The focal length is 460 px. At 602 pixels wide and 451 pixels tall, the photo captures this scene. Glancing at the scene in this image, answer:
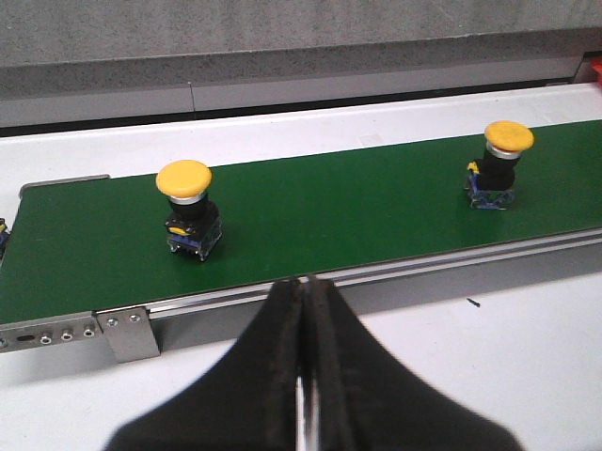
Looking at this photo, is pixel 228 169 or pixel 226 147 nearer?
pixel 228 169

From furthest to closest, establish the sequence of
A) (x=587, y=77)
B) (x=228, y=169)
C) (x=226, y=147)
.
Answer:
(x=587, y=77)
(x=226, y=147)
(x=228, y=169)

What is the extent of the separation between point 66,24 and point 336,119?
1.223 feet

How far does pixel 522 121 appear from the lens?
0.660 m

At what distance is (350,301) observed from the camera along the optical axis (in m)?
0.431

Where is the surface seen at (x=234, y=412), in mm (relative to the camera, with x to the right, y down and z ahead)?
(-9, 26, 60)

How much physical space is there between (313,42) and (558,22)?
1.214 feet

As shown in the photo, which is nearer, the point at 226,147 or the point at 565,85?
the point at 226,147

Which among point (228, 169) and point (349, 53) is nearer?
point (228, 169)

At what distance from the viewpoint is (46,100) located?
1.897ft

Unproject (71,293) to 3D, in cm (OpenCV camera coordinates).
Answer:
(-16.9, 6.4, 34.3)

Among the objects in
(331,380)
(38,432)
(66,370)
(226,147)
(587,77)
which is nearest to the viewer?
(331,380)

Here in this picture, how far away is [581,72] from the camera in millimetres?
715

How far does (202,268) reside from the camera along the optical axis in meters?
0.364

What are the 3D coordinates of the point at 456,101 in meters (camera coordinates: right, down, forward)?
(0.231, -0.156, 0.694)

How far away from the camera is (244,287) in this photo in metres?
0.355

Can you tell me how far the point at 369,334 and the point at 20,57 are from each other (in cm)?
60.6

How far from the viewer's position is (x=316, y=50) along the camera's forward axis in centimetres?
60.2

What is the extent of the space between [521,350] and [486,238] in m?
0.101

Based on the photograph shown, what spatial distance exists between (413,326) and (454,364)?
0.147 feet

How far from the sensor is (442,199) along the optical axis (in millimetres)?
430

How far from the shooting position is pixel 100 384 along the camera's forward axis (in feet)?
1.202

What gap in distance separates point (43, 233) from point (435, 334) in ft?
1.125
